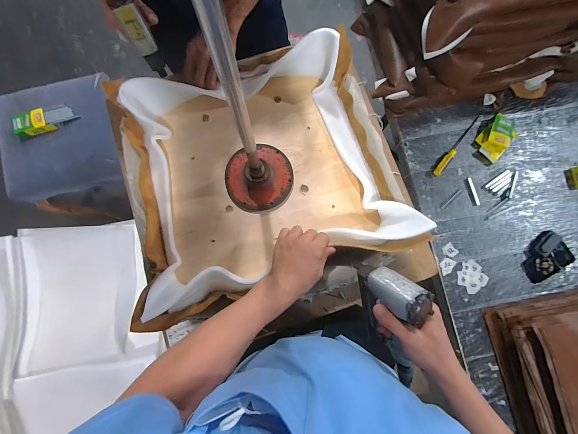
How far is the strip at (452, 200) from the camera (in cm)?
91.9
